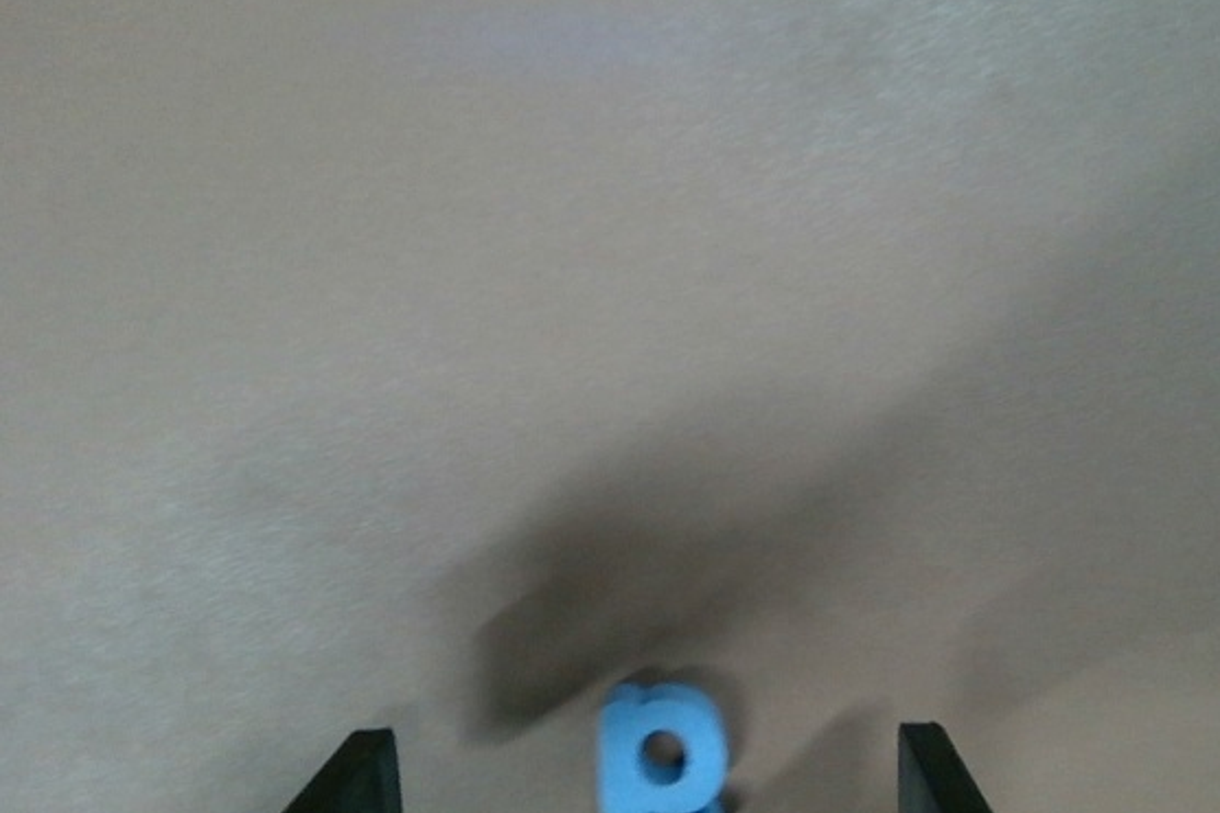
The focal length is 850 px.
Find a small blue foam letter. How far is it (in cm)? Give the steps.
Position in the image: (660, 809)
Opposite edges: (599, 772), (726, 772)
Size in the image = 726 - 599 = 127 px
True size ~ 2.4 cm
Distance from the camera = focal length * true size / size in the image = 850 * 2.4 / 127 = 16.1 cm
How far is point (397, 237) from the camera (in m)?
0.153
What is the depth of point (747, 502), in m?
0.160
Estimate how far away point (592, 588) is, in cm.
16.3
